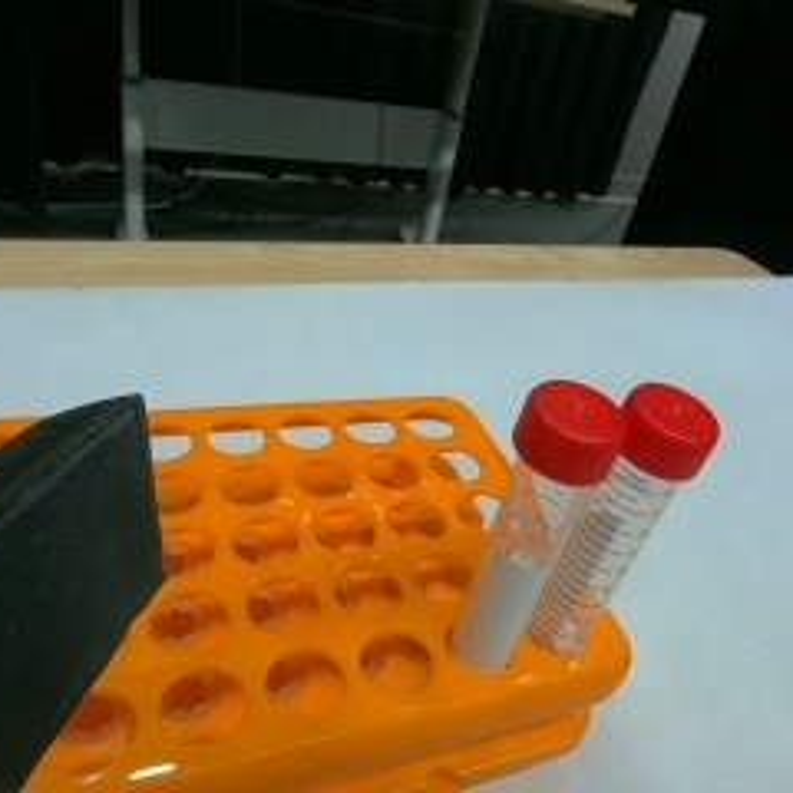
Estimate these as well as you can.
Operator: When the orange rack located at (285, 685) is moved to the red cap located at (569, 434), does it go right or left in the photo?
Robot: right
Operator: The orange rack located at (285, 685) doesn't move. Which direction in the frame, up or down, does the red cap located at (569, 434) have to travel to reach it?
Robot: down
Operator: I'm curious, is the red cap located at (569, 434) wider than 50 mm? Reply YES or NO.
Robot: NO
